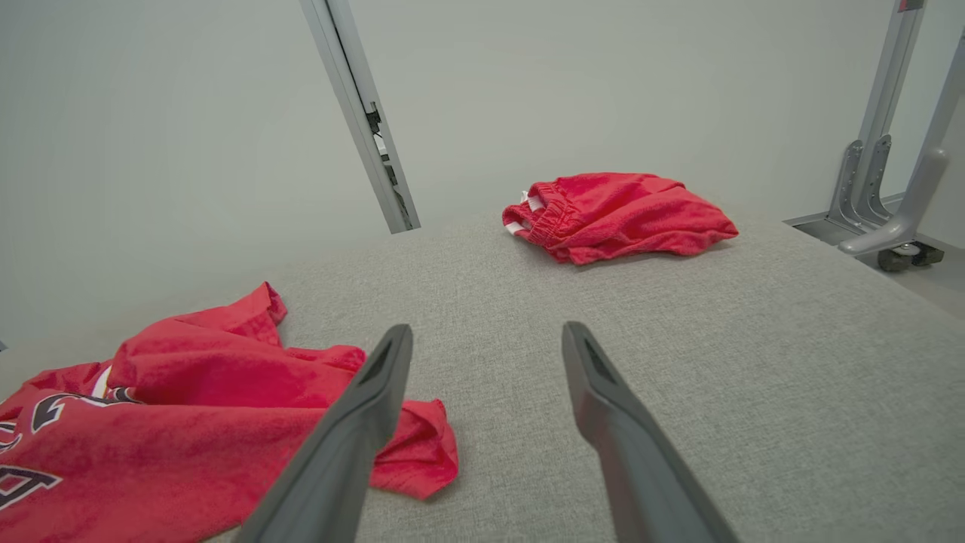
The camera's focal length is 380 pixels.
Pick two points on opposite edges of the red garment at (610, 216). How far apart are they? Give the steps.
Real size: about 18.3 cm
Opposite edges: (508, 225), (717, 207)
Size in pixels = sqrt((717 - 508)^2 + (225 - 207)^2) = 210 px
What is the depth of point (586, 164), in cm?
77.4
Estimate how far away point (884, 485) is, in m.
0.14
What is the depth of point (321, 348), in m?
0.29
